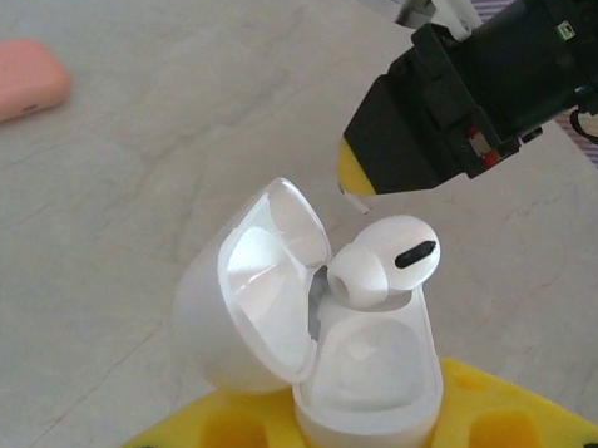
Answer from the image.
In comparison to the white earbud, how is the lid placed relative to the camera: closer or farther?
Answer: closer
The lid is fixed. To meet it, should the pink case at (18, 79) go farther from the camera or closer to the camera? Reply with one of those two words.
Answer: closer
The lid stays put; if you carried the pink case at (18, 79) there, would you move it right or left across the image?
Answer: right
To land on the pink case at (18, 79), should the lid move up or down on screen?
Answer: up
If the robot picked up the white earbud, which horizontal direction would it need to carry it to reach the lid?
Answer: left
